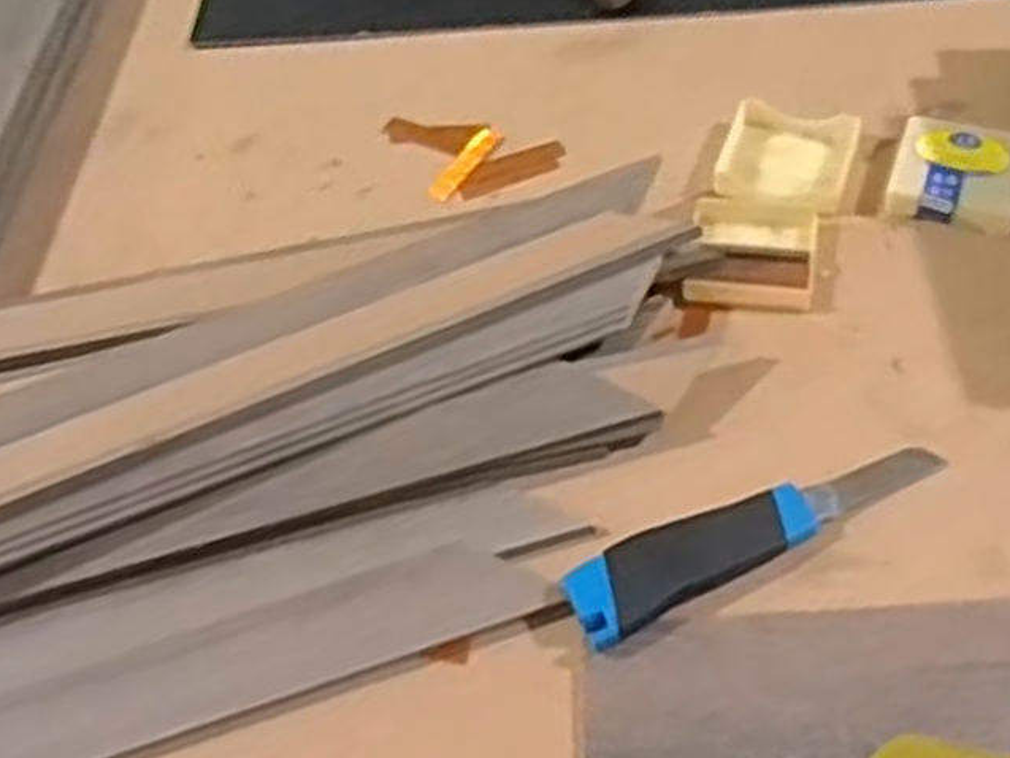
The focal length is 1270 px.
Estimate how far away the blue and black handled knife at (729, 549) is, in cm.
60.9
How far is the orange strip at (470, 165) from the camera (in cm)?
79.5
